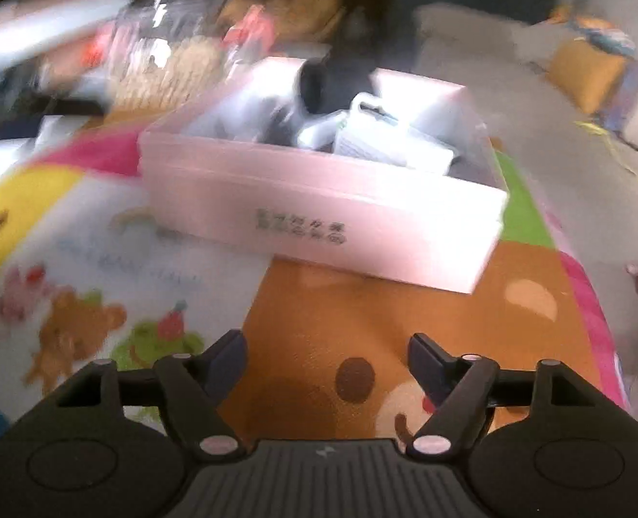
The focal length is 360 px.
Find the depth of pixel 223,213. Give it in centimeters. 19.5
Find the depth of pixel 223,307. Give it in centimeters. 18.1
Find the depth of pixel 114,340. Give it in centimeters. 16.0
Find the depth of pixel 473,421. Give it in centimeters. 6.2
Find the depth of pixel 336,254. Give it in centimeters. 19.3
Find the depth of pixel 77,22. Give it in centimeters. 157.0
